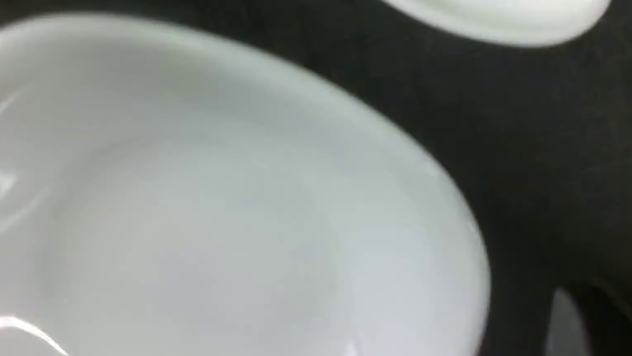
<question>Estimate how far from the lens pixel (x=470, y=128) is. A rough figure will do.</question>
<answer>About 18 cm</answer>
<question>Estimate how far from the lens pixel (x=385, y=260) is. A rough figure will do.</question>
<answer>About 17 cm</answer>
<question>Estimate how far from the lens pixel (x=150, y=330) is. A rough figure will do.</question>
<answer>About 19 cm</answer>
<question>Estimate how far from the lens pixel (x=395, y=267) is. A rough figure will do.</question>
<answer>About 17 cm</answer>
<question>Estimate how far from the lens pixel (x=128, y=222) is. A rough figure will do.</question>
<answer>About 18 cm</answer>
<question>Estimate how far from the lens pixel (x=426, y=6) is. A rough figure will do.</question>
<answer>About 15 cm</answer>
